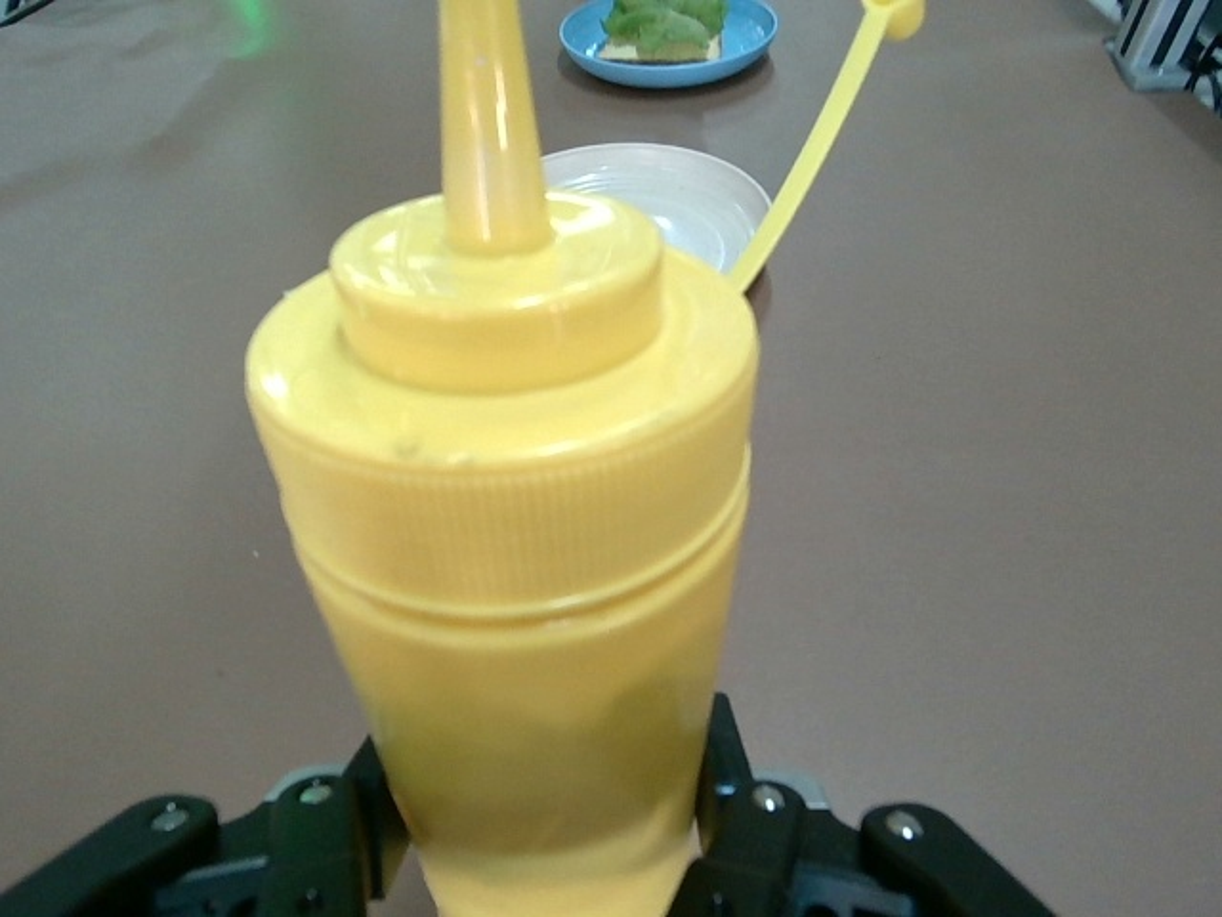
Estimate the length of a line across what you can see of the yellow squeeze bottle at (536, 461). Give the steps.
True size ≈ 4.9 cm
Edges: (261, 441), (747, 478)
Apparent size = sqrt((747 - 261)^2 + (478 - 441)^2) = 487 px
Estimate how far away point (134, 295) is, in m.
0.479
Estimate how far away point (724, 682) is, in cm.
28.7
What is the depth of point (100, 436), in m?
0.396
